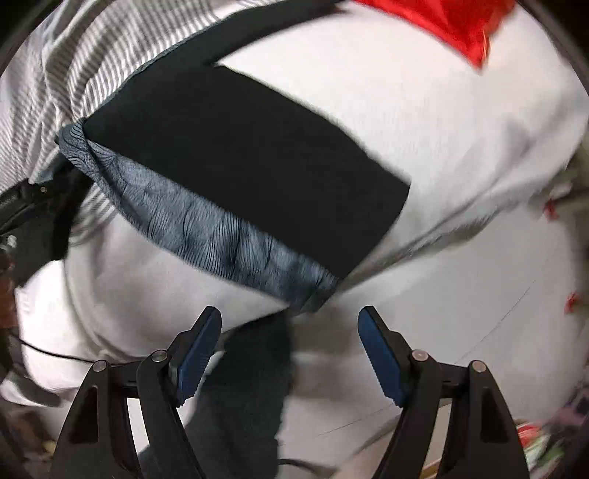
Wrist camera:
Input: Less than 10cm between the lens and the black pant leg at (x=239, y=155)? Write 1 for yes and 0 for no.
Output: 0
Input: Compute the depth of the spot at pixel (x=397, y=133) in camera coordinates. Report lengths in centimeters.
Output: 14cm.
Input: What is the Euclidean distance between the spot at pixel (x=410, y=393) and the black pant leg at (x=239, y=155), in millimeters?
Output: 161mm.
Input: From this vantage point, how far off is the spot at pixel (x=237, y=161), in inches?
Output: 6in.
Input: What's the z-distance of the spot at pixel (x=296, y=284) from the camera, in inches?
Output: 6in.
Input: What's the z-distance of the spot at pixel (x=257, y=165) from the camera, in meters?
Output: 0.14m.
